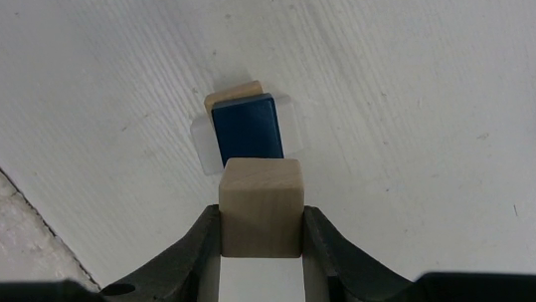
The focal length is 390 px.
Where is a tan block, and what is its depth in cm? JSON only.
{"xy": [235, 97], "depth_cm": 19.0}
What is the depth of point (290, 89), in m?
0.220
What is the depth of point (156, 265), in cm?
8.8
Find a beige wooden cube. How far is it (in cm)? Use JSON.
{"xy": [262, 207], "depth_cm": 13.3}
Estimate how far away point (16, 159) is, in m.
0.221
